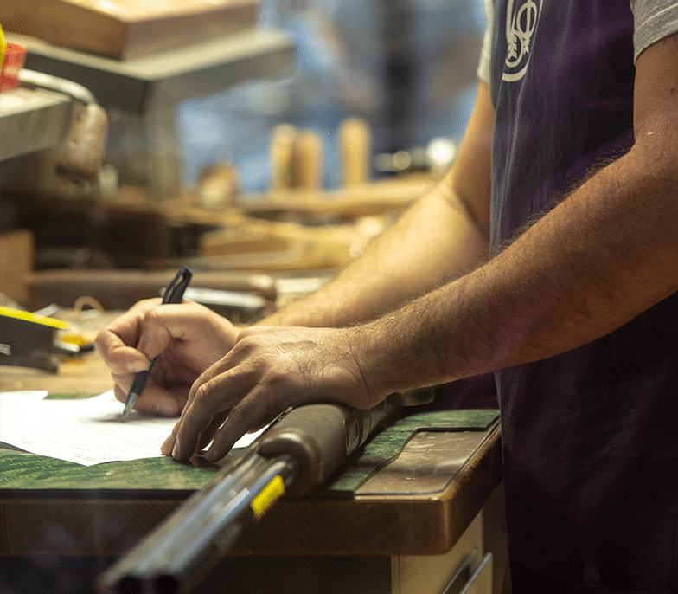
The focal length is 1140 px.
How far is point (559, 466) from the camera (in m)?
0.91
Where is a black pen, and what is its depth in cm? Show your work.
Location: (167, 297)
Opposite edges: (124, 420), (186, 267)
Span in the image = sqrt((186 - 124)^2 + (420 - 267)^2) = 165 px
Actual span ≈ 14.5 cm
Depth = focal length * actual span / span in the image = 1140 * 14.5 / 165 = 100.2 cm
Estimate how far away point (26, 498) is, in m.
0.76
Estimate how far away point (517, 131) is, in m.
0.93
